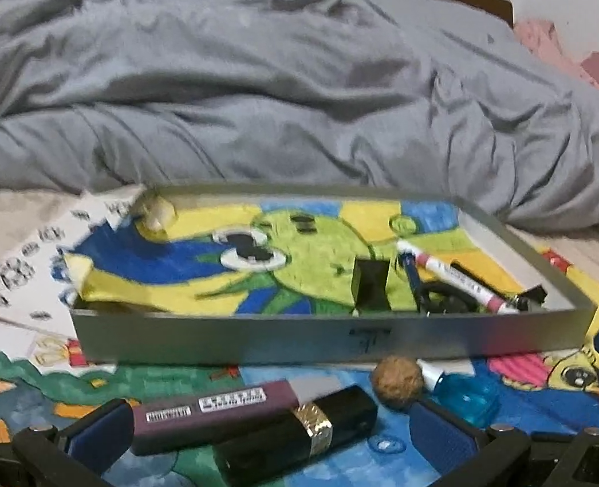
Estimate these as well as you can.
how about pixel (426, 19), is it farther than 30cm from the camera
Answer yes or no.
yes

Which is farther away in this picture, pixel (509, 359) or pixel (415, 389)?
pixel (509, 359)

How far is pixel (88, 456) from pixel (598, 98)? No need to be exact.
71cm

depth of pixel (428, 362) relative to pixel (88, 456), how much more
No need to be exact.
15cm

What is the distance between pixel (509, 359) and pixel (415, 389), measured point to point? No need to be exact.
10cm

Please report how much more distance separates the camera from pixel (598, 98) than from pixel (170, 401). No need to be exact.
32cm

